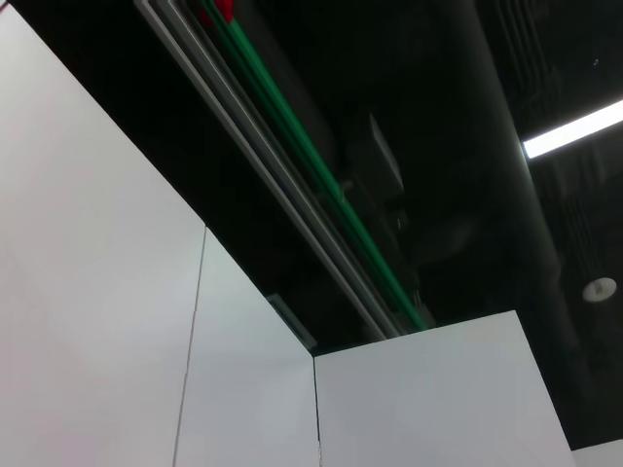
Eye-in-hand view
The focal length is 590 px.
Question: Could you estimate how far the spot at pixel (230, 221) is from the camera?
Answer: 274.4 cm

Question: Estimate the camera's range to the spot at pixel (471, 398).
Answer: 101.6 cm

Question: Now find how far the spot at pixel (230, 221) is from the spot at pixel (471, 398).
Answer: 187.2 cm

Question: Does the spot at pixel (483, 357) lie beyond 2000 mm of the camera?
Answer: no

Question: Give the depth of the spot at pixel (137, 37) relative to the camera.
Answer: 209.7 cm

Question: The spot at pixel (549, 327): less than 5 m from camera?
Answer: yes

